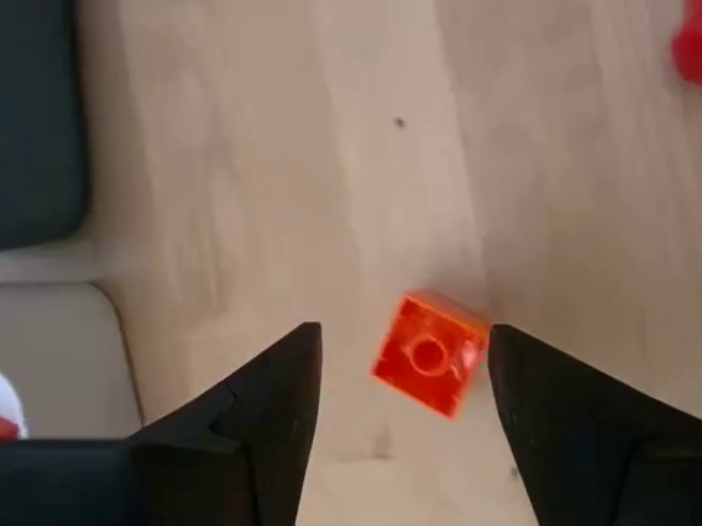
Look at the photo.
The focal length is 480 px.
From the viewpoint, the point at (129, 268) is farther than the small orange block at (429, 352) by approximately 2.9 inches.
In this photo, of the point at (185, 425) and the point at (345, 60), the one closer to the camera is the point at (185, 425).
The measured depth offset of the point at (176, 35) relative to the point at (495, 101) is 1.9 inches.
